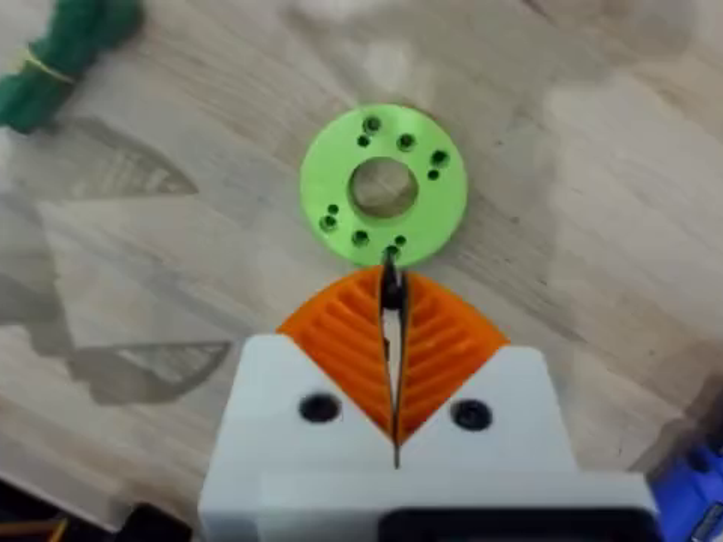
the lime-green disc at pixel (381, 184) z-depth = 31 cm
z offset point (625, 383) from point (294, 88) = 6 cm
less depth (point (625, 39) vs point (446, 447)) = point (446, 447)
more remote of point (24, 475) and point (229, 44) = point (24, 475)
